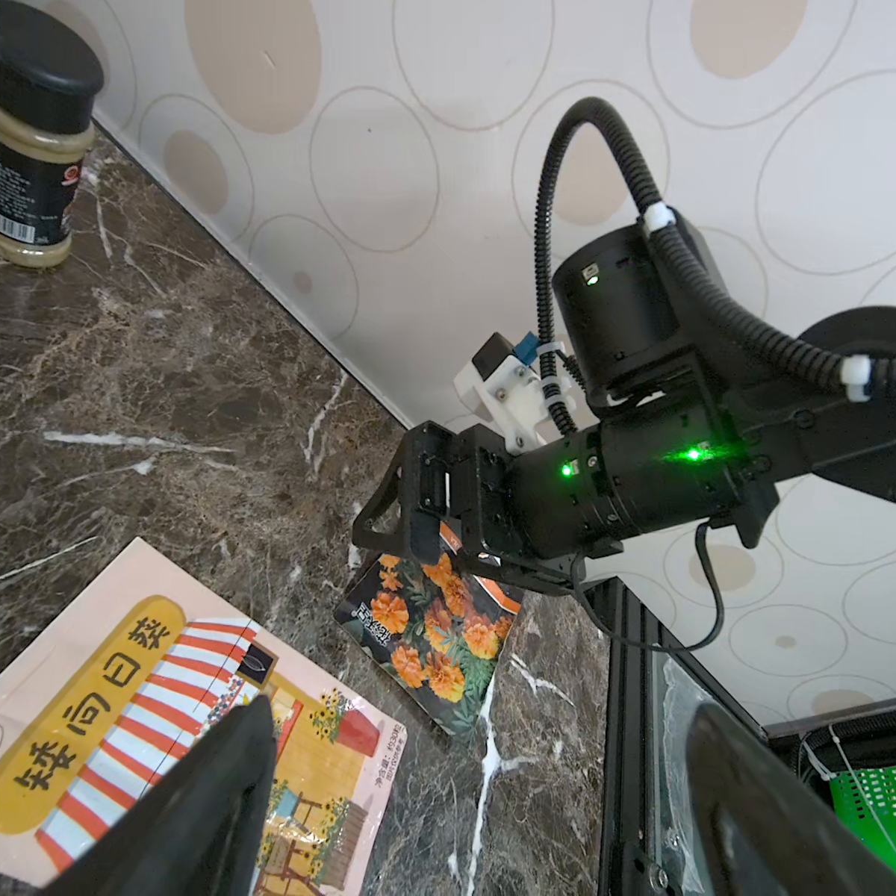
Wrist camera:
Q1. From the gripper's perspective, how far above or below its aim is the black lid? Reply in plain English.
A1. Estimate: 12.4cm up.

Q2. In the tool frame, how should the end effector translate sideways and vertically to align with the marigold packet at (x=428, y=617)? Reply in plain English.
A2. Go 3.0cm to the left and 15.6cm down.

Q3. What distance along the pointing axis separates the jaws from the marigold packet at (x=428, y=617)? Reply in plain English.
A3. Something like 18.6cm.

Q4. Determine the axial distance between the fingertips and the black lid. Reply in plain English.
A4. Around 17.8cm to go.

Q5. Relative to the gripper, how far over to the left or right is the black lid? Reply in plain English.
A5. 17.2cm to the left or so.

